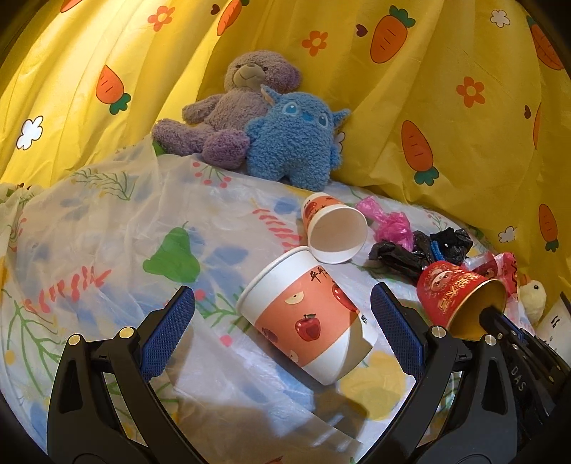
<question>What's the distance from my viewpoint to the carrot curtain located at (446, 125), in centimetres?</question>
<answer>36.2 cm.</answer>
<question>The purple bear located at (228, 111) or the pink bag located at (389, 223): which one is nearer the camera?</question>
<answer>The pink bag.</answer>
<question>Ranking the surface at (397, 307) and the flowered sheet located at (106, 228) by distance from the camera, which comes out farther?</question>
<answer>The flowered sheet located at (106, 228).</answer>
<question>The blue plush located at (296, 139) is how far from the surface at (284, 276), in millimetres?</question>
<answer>310 mm.</answer>
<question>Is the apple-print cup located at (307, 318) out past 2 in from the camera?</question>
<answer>Yep.</answer>
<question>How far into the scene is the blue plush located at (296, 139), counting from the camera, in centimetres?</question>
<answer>36.9 cm.</answer>
